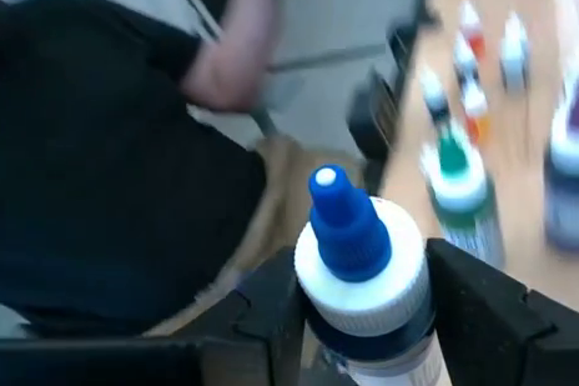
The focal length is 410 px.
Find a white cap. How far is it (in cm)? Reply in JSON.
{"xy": [473, 98], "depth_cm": 31.7}
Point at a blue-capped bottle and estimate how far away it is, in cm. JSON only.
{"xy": [360, 254], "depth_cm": 7.6}
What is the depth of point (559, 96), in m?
0.335
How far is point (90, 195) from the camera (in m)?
0.508
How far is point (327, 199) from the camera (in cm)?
7.0
